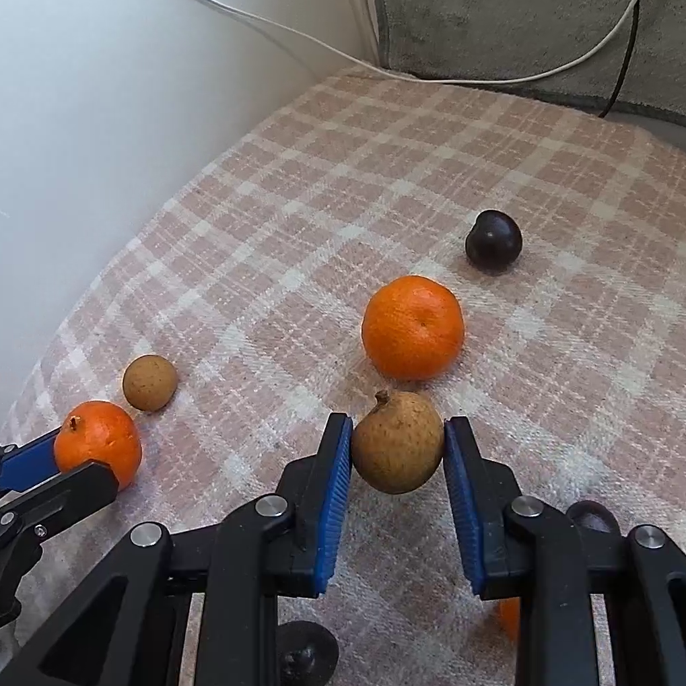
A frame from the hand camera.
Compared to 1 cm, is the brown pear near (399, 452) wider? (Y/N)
Y.
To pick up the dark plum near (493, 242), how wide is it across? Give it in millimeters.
Probably around 23 mm.
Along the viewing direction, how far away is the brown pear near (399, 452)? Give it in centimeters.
About 10.8 cm.
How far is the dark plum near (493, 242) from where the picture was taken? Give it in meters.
Its depth is about 0.167 m.
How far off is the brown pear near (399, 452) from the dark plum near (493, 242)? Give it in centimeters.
That's roughly 9.9 cm.
